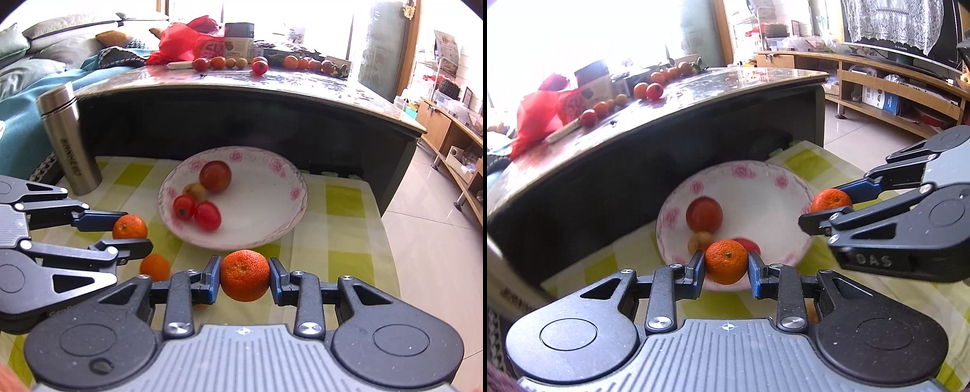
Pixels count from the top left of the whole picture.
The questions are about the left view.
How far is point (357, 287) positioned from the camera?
0.079 m

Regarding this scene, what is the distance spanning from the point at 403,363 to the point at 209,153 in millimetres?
328

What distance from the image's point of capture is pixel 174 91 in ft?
0.903

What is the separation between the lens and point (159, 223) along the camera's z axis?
10.87 inches

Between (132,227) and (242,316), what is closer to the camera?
(132,227)

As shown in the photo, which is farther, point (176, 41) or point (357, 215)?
point (176, 41)

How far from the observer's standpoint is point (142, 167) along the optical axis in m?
0.362

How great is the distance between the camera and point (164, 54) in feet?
1.681

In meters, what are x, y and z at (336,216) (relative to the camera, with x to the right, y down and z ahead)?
(0.121, 0.009, 0.277)

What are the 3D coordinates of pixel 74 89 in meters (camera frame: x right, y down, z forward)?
(-0.383, -0.274, 0.346)

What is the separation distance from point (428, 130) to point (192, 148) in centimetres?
164.5

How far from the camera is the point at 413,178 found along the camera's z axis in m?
0.964

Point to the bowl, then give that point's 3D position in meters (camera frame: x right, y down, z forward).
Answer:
(290, 217), at (0.052, 0.009, 0.249)

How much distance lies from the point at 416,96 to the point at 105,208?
2244 mm

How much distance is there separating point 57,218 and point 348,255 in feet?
0.948

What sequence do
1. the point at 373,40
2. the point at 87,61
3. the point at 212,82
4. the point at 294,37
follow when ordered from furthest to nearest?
the point at 373,40 > the point at 294,37 > the point at 87,61 > the point at 212,82

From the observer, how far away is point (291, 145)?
1.046 ft

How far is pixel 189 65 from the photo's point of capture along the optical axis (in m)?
0.411
